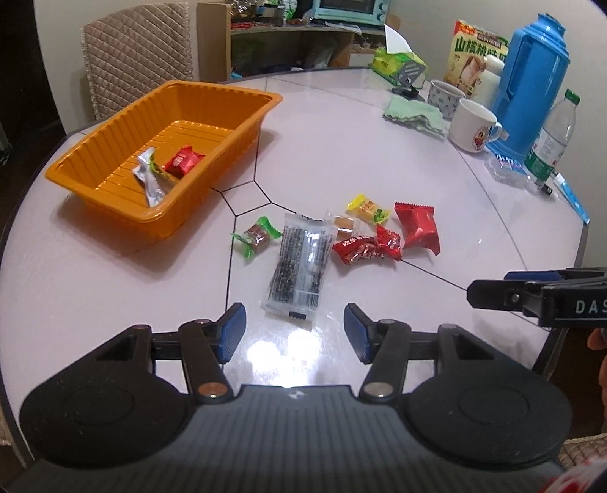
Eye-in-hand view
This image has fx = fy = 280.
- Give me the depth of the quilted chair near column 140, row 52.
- 770 millimetres
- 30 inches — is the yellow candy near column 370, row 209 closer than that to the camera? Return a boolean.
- true
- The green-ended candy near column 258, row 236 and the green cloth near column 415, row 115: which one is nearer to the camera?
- the green-ended candy
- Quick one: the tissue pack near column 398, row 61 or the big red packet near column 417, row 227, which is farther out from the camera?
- the tissue pack
